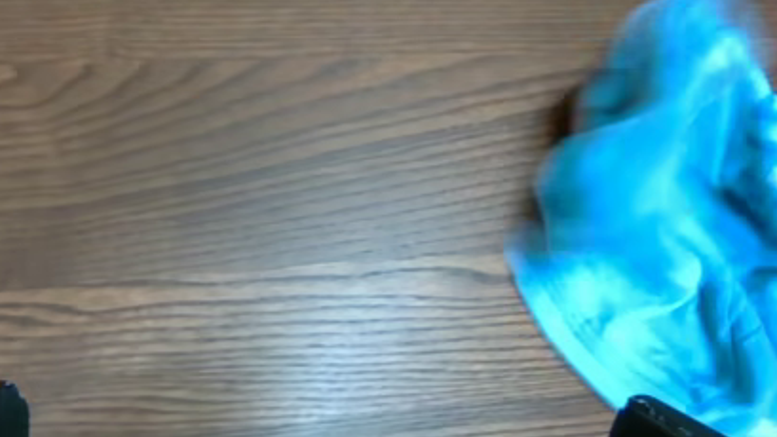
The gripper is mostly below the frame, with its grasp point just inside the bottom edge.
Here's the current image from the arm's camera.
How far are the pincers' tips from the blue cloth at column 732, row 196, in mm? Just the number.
315
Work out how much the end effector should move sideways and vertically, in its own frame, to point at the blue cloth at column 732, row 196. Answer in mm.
right by 215, down by 68
